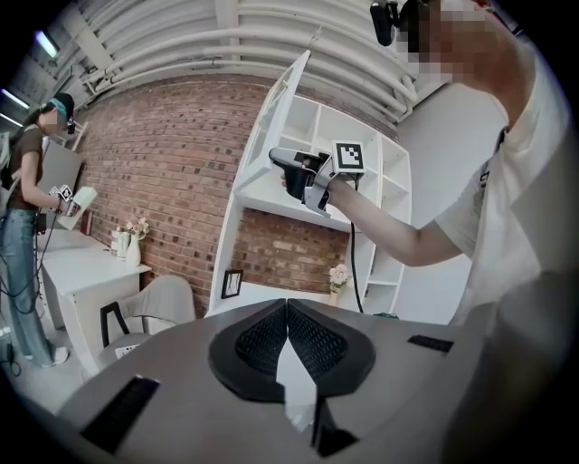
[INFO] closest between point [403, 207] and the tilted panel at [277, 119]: the tilted panel at [277, 119]
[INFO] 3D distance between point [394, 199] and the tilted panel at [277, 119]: 92.6 cm
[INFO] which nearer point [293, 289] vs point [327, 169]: point [327, 169]
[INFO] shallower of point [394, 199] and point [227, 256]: point [227, 256]
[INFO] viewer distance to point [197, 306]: 74.7 cm
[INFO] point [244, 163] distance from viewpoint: 50.1 cm
